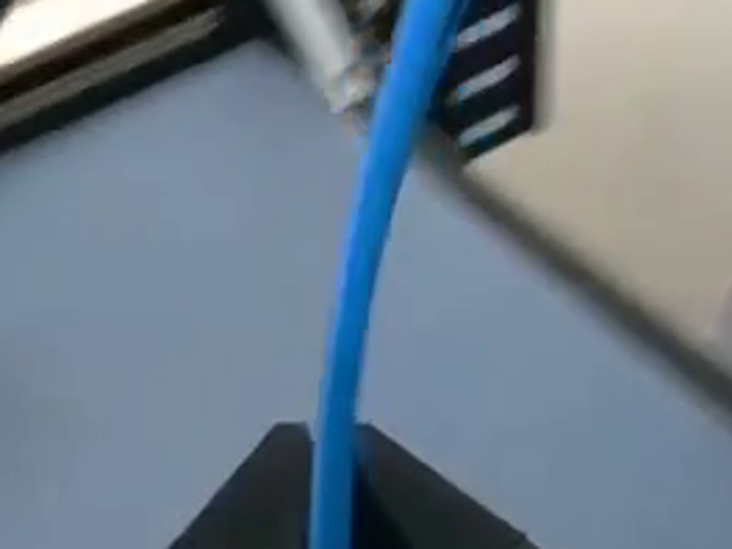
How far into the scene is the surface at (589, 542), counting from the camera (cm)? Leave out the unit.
31.4
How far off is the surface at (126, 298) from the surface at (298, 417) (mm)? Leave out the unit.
118
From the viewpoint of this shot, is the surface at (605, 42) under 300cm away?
Yes
